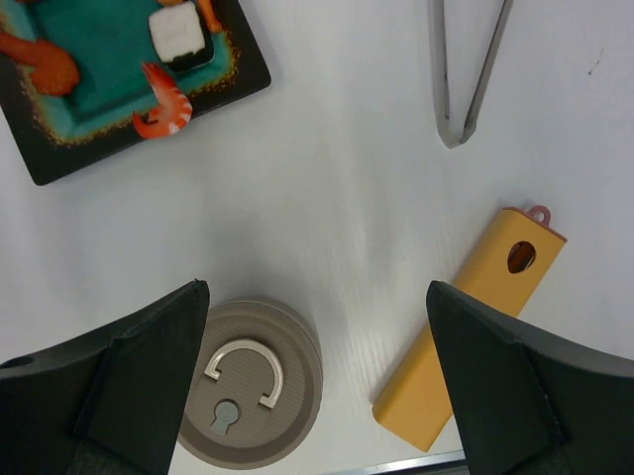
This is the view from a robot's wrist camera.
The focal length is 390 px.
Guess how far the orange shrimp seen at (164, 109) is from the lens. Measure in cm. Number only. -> 29.5
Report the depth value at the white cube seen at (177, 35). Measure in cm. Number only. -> 29.2
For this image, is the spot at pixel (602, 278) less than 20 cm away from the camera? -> no
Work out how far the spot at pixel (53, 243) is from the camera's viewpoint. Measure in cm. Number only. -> 33.4
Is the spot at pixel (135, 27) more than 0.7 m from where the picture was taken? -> no
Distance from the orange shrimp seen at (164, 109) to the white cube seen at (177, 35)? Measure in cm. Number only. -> 5.7
